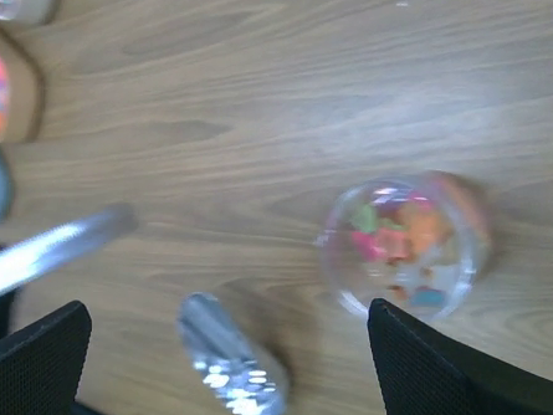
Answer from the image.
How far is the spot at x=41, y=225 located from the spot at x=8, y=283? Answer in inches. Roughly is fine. 18
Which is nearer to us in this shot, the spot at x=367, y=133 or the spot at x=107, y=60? spot at x=367, y=133
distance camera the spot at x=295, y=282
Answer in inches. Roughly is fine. 15
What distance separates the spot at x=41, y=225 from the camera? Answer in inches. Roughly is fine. 23
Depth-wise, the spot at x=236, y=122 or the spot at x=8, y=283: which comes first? spot at x=8, y=283
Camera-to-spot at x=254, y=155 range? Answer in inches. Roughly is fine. 15
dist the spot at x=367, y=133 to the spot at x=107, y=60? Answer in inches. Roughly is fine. 11
